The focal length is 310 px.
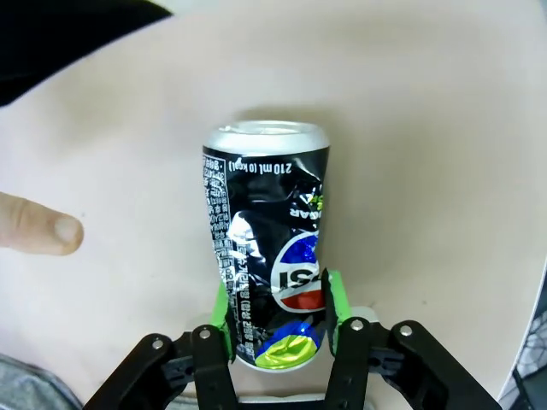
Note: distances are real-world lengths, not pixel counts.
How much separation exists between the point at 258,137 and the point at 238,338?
0.275 ft

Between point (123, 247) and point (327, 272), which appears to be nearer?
point (327, 272)

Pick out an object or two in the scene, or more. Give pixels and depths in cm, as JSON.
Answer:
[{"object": "can", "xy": [265, 231], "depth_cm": 10.9}]

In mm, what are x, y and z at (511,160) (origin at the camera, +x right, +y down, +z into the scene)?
(130, -28, 132)

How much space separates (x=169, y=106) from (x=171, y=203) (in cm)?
5.4

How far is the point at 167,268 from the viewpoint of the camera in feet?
0.609

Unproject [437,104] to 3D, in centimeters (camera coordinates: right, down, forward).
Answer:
(8.0, -5.2, 13.0)

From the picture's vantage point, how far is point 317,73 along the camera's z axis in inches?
5.29

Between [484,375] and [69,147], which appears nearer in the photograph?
[69,147]

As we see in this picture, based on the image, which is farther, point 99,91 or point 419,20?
point 99,91

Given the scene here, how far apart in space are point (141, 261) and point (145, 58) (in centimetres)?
12.3

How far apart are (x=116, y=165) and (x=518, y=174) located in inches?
9.02

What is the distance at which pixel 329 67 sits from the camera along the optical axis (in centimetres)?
13.2

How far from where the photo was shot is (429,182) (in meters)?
0.145

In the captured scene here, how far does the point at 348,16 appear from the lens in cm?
12.2

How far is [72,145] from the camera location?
165mm

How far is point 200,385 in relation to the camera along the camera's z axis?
81 mm

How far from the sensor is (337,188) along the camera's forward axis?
15.4 centimetres
